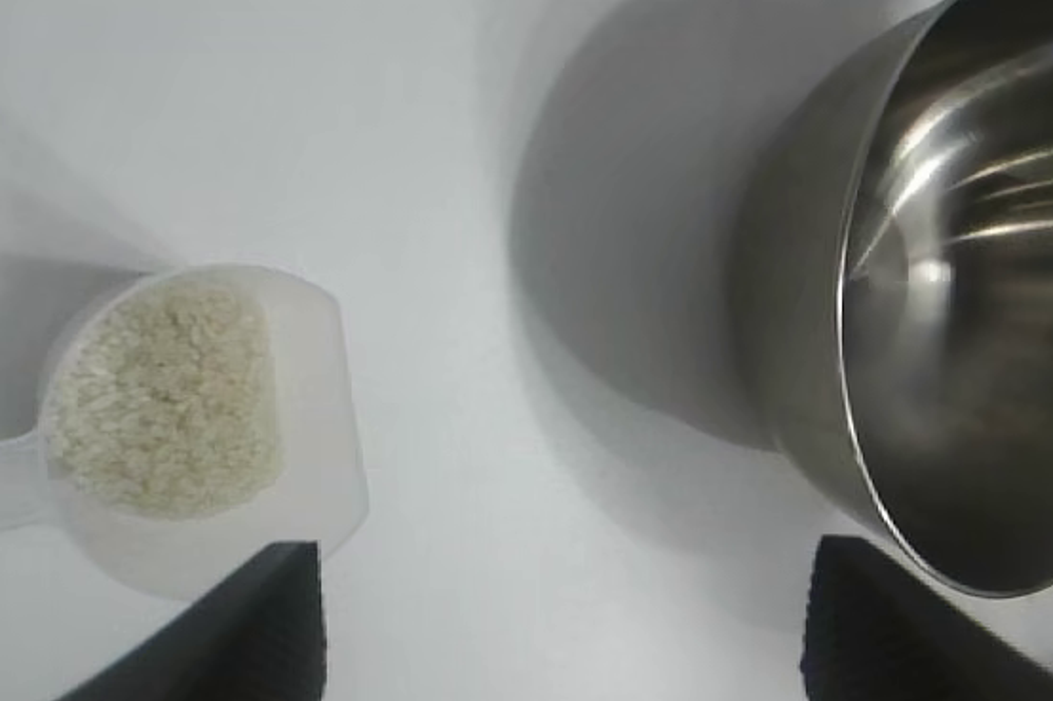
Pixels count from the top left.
The rice is approximately 5 cm in width.
The rice is at a depth of 23 cm.
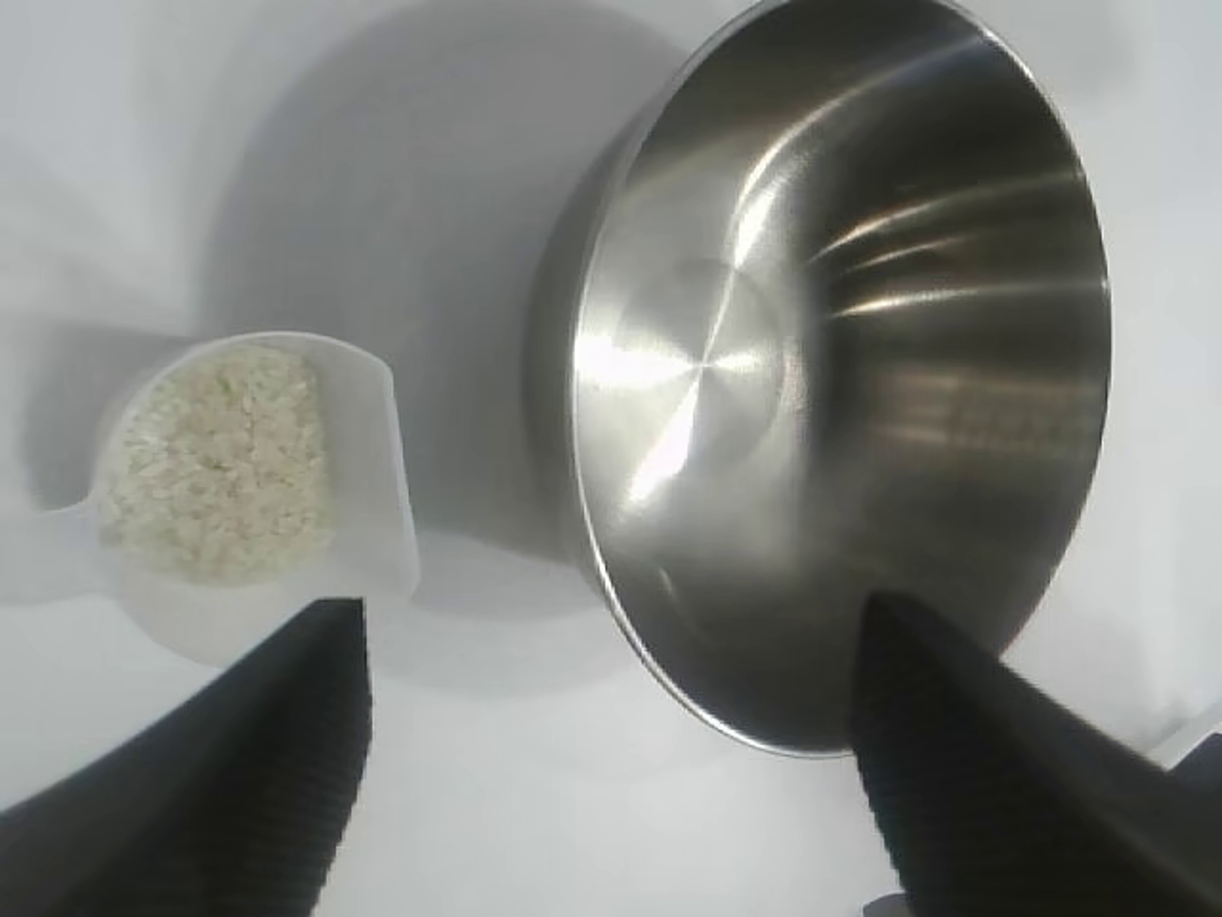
The rice is at a depth of 23 cm.
